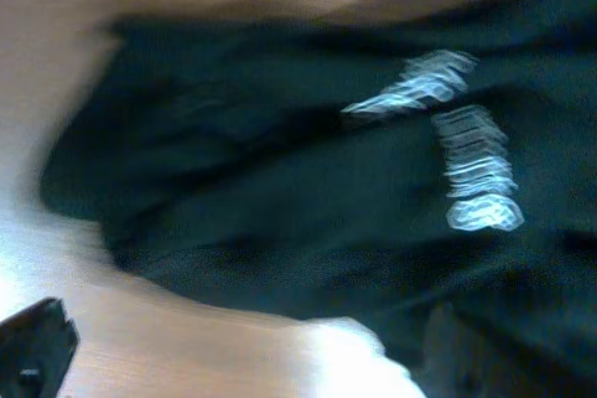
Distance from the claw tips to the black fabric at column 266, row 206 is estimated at 12.3 centimeters.
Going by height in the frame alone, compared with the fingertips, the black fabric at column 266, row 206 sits higher.
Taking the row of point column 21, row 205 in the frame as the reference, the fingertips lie below it.
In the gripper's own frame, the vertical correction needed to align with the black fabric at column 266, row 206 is 3.5 centimeters down.
